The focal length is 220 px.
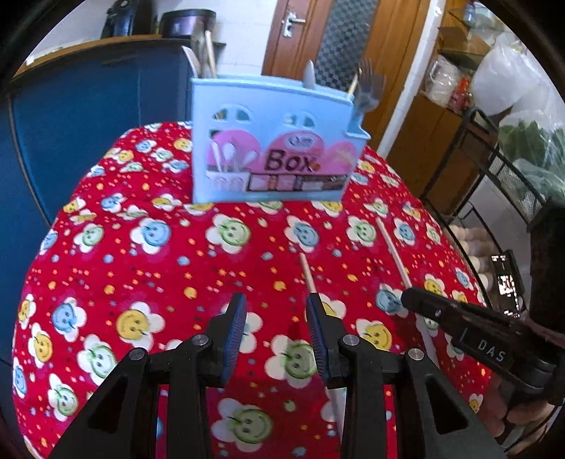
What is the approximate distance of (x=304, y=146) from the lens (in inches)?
7.54

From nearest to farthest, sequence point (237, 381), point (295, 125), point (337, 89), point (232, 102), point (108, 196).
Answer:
point (237, 381) < point (232, 102) < point (295, 125) < point (108, 196) < point (337, 89)

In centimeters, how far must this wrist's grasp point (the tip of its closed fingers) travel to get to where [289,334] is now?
4.1

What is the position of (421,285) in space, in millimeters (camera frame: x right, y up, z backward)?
(160, -49, -204)

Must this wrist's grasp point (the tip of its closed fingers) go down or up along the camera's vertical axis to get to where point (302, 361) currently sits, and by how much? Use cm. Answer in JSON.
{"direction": "down", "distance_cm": 5.1}

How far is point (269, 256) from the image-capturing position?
194mm

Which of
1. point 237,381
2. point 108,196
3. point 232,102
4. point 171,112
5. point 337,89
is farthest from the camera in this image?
point 337,89

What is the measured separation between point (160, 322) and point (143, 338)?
0.059 ft

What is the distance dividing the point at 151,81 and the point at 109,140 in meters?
0.286

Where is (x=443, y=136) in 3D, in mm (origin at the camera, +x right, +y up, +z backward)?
(748, 479, -691)

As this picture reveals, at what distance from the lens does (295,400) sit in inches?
4.71

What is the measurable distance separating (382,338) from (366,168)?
330 mm

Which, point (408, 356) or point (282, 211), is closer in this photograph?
point (408, 356)

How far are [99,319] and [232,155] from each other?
0.605 ft

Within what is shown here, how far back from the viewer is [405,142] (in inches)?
39.75

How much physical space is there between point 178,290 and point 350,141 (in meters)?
0.220

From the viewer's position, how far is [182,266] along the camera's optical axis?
0.173 metres

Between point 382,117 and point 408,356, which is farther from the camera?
point 382,117

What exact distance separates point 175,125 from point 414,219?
1.497 ft

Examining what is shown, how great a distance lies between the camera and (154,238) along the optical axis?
0.175 meters

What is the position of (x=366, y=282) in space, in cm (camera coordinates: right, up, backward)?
(8.6, -4.0, -19.9)

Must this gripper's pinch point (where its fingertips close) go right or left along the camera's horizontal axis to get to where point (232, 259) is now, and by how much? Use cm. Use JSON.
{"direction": "left", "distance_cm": 3.9}

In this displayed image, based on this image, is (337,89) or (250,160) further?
(337,89)

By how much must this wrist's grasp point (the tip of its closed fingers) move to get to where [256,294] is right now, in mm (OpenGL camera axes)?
(-17, -7, -39)

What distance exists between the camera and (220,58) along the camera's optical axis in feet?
3.157

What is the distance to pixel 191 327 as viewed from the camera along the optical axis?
14.1 cm

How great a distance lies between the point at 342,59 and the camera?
0.908m
